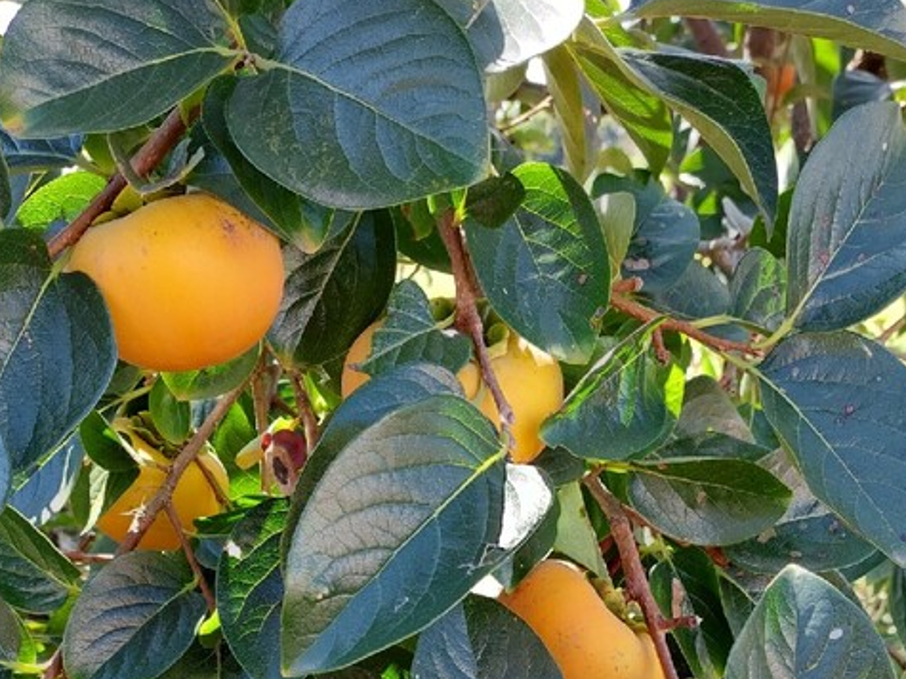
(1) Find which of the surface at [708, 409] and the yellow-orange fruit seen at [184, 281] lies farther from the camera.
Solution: The surface at [708, 409]
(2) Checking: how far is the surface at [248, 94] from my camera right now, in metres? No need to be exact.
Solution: 0.59 meters
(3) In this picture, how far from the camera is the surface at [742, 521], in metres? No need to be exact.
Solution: 0.71 meters
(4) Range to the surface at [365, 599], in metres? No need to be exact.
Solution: 0.57 meters
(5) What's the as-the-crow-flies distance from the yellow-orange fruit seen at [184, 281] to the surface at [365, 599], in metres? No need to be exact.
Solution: 0.12 meters
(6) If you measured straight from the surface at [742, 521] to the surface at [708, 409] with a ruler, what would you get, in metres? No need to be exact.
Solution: 0.06 meters
